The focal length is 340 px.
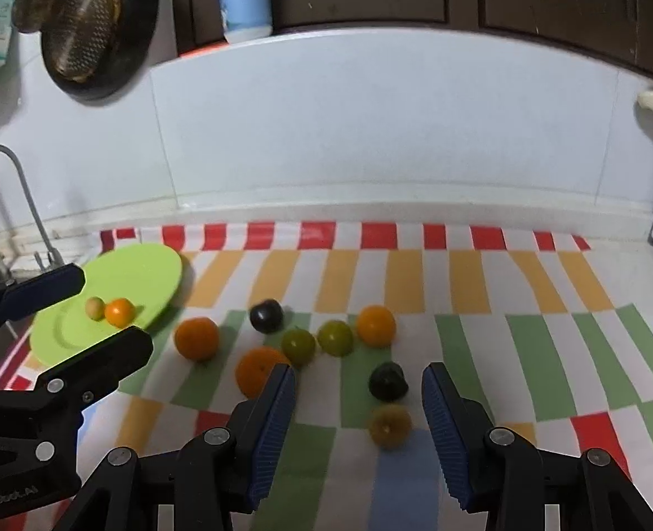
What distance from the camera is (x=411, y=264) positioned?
1.191 feet

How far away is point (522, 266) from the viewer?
0.339 meters

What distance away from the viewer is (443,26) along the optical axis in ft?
1.100

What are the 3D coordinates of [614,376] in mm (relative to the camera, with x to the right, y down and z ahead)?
(241, 92, 201)

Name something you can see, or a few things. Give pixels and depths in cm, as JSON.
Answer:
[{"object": "striped cloth", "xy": [464, 279], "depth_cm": 33.1}, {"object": "small orange", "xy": [120, 312], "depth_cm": 29.8}, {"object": "green plate", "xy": [142, 269], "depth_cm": 39.5}, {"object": "yellowish fruit", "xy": [390, 425], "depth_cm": 18.8}]

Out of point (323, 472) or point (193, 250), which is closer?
point (323, 472)

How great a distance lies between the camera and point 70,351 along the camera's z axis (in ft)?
0.916

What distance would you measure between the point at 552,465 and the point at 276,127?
0.400m

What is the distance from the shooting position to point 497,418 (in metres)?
0.200

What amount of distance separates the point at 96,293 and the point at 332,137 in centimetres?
35.3

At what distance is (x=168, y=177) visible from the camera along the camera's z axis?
0.431 metres

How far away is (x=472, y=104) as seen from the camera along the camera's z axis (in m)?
0.331

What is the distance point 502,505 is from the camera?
4.5 centimetres

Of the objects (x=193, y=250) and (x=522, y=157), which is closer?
(x=522, y=157)

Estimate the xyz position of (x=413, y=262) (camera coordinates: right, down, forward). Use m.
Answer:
(0.095, -0.003, 0.365)

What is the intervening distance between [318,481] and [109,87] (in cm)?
49.2

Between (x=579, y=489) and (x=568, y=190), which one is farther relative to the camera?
(x=568, y=190)

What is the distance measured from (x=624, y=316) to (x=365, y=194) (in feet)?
1.080
